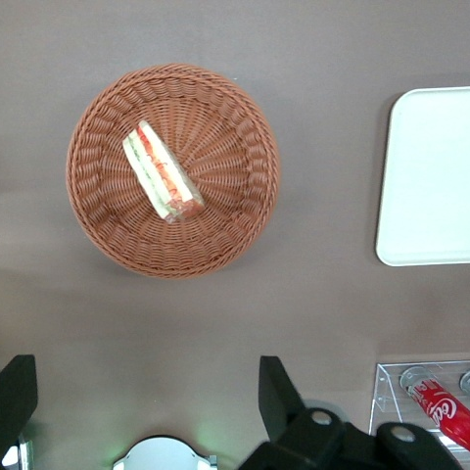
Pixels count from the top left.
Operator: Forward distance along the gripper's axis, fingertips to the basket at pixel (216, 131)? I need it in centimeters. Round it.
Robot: 41
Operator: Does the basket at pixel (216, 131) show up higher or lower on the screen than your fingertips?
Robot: Higher.
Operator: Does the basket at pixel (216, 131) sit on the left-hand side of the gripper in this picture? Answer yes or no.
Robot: No.
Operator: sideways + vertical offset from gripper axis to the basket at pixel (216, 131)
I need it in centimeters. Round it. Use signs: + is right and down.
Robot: 7, -14
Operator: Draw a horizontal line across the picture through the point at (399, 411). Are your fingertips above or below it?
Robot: Above.
